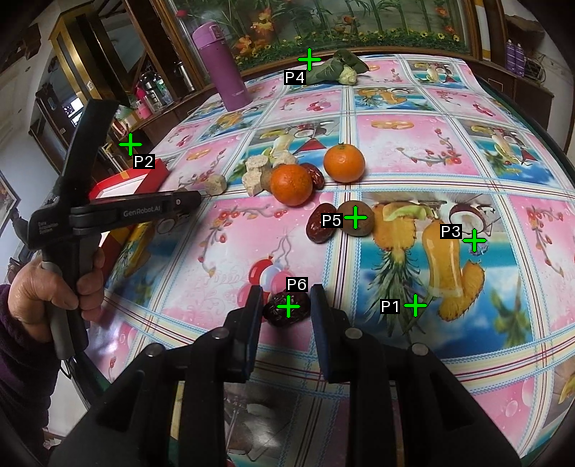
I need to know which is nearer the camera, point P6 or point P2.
The nearer one is point P6.

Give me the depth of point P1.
11 centimetres, roughly.

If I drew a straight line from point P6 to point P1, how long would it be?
Somewhere around 7 centimetres.

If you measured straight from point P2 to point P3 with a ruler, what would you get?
~218 centimetres

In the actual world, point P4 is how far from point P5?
That's roughly 126 centimetres.

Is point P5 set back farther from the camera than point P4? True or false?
False.

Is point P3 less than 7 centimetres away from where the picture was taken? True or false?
False.

